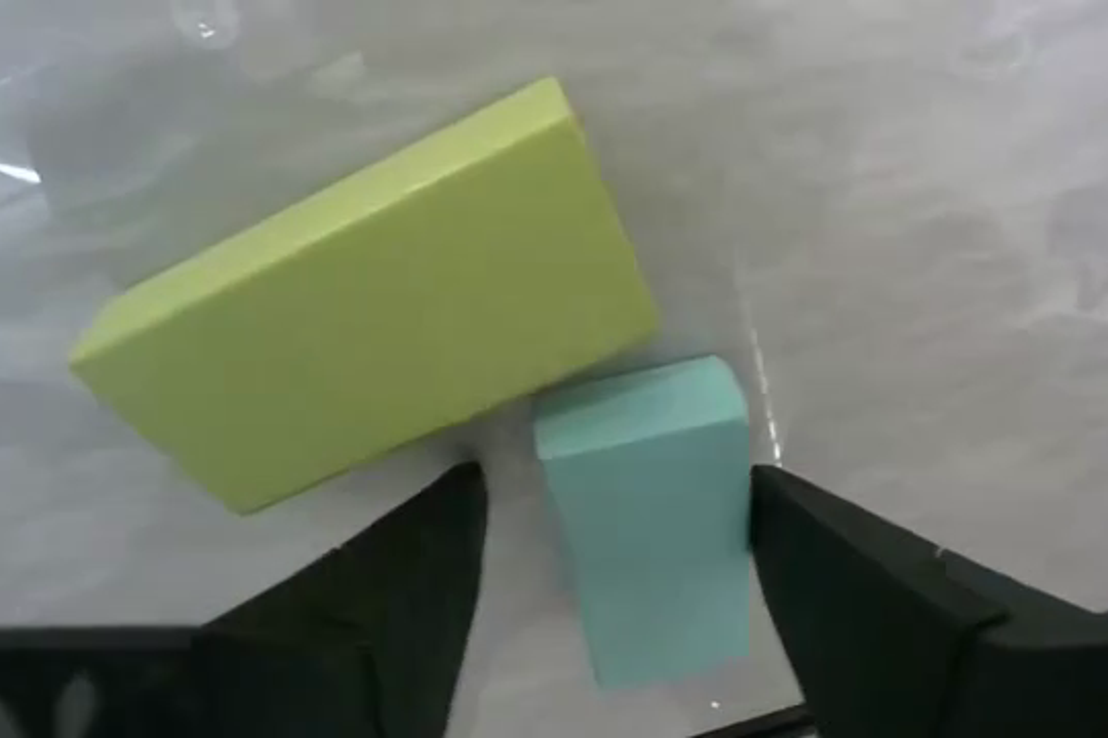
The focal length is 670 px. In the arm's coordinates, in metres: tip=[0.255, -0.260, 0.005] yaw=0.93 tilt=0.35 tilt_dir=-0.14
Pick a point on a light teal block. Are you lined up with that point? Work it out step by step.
Light teal block: pixel (649, 511)
Where the gripper would land: (619, 490)
Gap right in the picture ≈ 0.000 m
Gap up in the picture ≈ 0.011 m (measured in the arm's xy plane; from this camera angle, the point appears below the landing spot)
Picture right, in the arm's axes = (cos(yaw), sin(yaw)) = (cos(0.93), sin(0.93)) = (0.598, 0.802)
Picture up, in the arm's axes = (-sin(yaw), cos(yaw)) = (-0.802, 0.598)
Move = gap right × picture right + gap up × picture up = 0.000 × (0.598, 0.802) + 0.011 × (-0.802, 0.598) = (-0.009, 0.007) m
Target = tip + move = (0.255, -0.260) + (-0.009, 0.007) = (0.246, -0.253) m
Distance to move = √((-0.009)² + 0.007²) = 0.011 m
Lined up (within 0.02 m)? 0.011 < 0.02, so yes
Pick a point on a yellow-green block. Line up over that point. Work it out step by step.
Yellow-green block: pixel (368, 318)
Where the gripper would land: (619, 490)
Gap right in the picture ≈ -0.032 m
Gap up in the picture ≈ 0.043 m
Picture right, in the arm's axes = (cos(yaw), sin(yaw)) = (cos(0.93), sin(0.93)) = (0.598, 0.802)
Picture up, in the arm's axes = (-sin(yaw), cos(yaw)) = (-0.802, 0.598)
Move = gap right × picture right + gap up × picture up = -0.032 × (0.598, 0.802) + 0.043 × (-0.802, 0.598) = (-0.054, 0.000) m
Target = tip + move = (0.255, -0.260) + (-0.054, 0.000) = (0.201, -0.260) m
Distance to move = √((-0.054)² + 0.000²) = 0.054 m
Lined up already (within 0.02 m)? 0.054 ≥ 0.02, so no
